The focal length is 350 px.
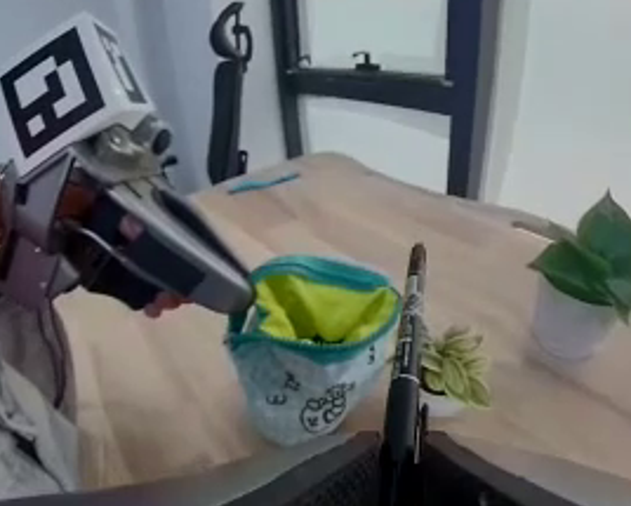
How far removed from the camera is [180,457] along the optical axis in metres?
0.31

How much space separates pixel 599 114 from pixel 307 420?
0.91 metres

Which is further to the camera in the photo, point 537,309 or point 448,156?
point 448,156

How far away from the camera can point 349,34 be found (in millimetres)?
1199

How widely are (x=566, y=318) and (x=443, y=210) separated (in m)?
0.39

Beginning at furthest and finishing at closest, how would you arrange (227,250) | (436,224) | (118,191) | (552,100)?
(552,100)
(436,224)
(227,250)
(118,191)

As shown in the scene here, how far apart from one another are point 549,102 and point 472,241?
53.6 centimetres

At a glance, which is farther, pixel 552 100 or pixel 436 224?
pixel 552 100

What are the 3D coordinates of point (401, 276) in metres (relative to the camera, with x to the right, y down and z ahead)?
(0.122, 0.034, 0.496)

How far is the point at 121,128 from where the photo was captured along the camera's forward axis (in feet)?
0.65

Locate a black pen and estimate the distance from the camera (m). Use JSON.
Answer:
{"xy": [401, 349], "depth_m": 0.131}

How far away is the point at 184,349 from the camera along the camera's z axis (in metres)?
0.44

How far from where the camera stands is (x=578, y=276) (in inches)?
10.42

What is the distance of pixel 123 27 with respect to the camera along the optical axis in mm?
1713

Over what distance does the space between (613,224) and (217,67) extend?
1395 mm

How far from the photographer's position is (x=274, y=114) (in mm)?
1578

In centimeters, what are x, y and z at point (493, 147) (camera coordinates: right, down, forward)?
(50.6, -31.8, 92.5)

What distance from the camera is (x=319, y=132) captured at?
1548 mm
